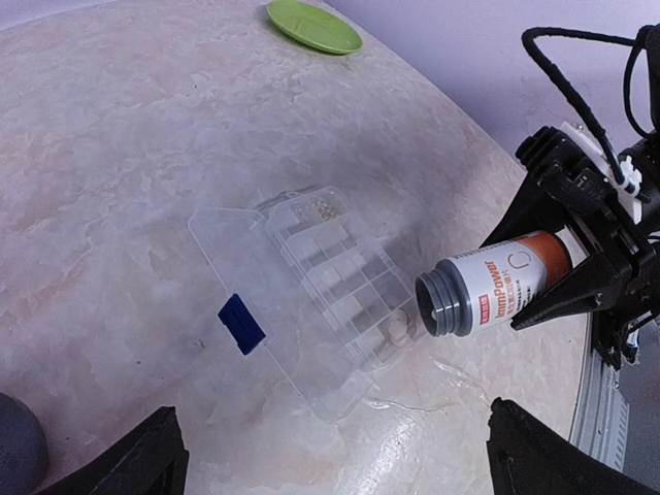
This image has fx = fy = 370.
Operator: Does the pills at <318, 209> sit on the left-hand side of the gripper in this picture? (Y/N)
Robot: Y.
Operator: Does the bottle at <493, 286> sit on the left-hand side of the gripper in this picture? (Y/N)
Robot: N.
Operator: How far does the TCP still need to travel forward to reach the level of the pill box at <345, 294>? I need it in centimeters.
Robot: Still 14.7 cm.
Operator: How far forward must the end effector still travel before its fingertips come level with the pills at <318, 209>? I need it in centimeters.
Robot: 20.1 cm ahead.
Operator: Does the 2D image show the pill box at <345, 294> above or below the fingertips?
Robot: The pill box at <345, 294> appears above the fingertips in the 2D image.
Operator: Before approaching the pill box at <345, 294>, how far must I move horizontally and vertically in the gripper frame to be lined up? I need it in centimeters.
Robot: It's 1.0 cm to the right and 5.1 cm down in the gripper's frame.
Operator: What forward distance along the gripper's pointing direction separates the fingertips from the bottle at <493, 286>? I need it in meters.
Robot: Still 0.099 m.
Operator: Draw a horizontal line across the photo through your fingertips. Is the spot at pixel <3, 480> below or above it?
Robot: In the photo, the spot at pixel <3, 480> is below the fingertips.
